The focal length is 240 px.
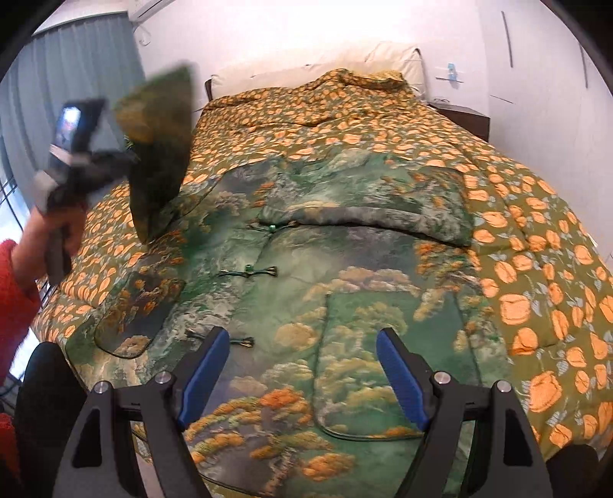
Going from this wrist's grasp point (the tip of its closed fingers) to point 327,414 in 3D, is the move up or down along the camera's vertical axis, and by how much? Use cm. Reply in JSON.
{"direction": "down", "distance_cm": 7.5}

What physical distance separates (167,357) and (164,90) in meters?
0.31

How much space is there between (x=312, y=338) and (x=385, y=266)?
116 millimetres

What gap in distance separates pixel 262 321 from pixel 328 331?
0.220ft

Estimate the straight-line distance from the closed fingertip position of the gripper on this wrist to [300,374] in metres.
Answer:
0.08

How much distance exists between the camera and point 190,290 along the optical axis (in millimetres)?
283

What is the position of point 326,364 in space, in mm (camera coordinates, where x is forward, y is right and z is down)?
(184, 20, 83)

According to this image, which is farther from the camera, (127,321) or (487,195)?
(487,195)

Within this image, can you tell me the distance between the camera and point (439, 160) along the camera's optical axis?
0.46m

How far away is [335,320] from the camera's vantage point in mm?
214

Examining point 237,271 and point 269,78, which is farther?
point 269,78

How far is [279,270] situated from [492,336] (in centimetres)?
24.2

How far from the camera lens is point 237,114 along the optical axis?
127.9cm

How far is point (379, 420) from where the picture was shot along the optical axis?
0.14m

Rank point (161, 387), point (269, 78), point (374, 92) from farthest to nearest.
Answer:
point (269, 78) > point (374, 92) > point (161, 387)

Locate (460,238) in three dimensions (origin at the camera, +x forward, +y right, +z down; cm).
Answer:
(25.6, 20.7, -3.4)

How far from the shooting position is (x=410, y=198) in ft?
1.00

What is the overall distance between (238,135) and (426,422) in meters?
1.38

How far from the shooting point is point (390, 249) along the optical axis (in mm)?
270

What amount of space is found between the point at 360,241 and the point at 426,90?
6.235 feet

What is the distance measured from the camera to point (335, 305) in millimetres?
225

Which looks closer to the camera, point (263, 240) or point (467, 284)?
point (467, 284)

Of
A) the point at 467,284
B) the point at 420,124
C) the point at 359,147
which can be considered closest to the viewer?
the point at 467,284

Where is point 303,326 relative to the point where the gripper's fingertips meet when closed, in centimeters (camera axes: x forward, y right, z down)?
(8.6, 0.0, 2.2)

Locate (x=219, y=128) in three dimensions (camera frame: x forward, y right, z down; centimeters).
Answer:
(133.8, -56.1, -92.0)

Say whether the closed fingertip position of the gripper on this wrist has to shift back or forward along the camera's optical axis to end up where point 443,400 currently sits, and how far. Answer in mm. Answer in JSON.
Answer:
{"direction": "back", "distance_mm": 71}

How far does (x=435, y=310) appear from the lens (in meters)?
0.20
